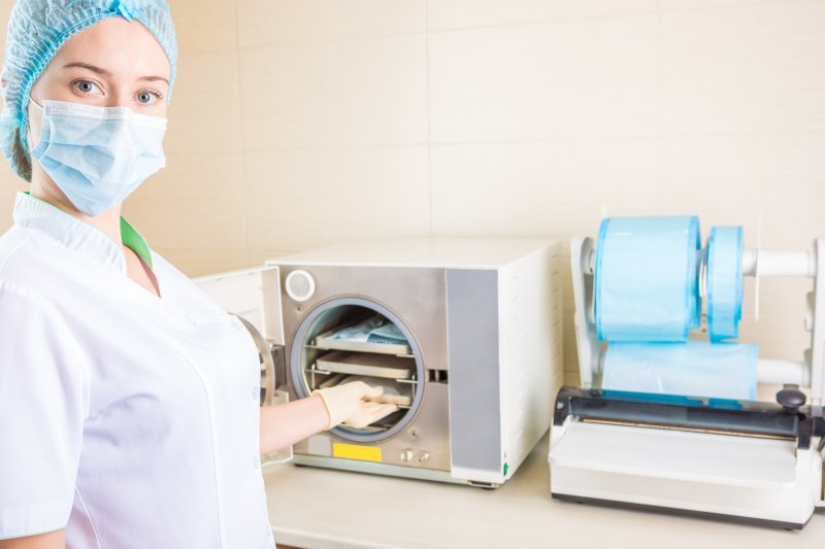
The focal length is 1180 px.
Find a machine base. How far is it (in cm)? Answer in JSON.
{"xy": [678, 512], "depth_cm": 175.5}
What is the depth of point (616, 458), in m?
1.76
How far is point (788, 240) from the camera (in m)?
2.04
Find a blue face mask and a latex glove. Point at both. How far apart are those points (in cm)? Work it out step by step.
Blue face mask: at (98, 151), depth ≈ 132.7 cm
Latex glove: at (354, 404), depth ≈ 175.3 cm
Difference across the image ≈ 42.6 cm
Depth difference = 175.3 - 132.7 = 42.6 cm
Total distance = sqrt(difference across the image^2 + depth difference^2) = sqrt(42.6^2 + 42.6^2) = 60.2 cm
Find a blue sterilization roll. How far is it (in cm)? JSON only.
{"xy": [684, 368], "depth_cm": 189.2}
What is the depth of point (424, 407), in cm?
189.7
